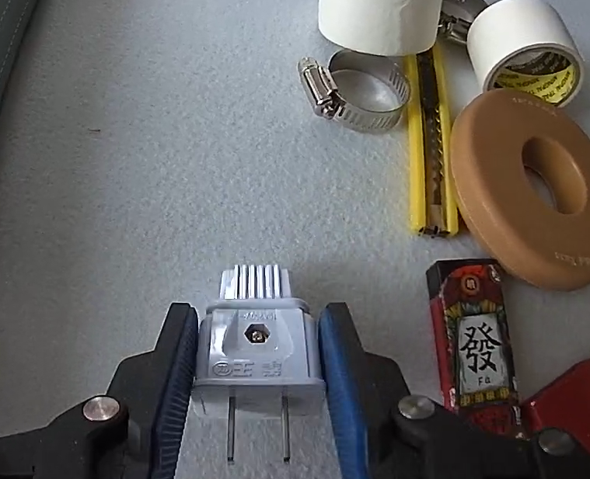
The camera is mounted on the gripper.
Are the camera and point column 361, row 71 more than 9 cm apart? Answer: Yes.
camera to point column 338, row 95 distance pls
Answer in a sentence. Answer: The distance from the camera to point column 338, row 95 comes out to 16.4 cm.
Does the camera see point column 144, row 145 at a greater distance than point column 289, row 342? Answer: Yes.
Could you estimate how far point column 64, row 205 is from the camera? Answer in a sentence. Answer: From where the picture was taken, point column 64, row 205 is about 14.5 cm away.
Of point column 333, row 228 and point column 498, row 419, which has the smaller depth? Answer in a sentence. Answer: Between point column 498, row 419 and point column 333, row 228, the nearer to the camera turns out to be point column 498, row 419.
How far do you reckon point column 64, row 205 is from point column 498, row 419? Answer in a sentence. Answer: The estimated distance from point column 498, row 419 to point column 64, row 205 is 15.3 cm.
distance from point column 333, row 228 to point column 361, row 71? Answer in a sentence. Answer: A string stretched from point column 333, row 228 to point column 361, row 71 would measure 7.2 cm.
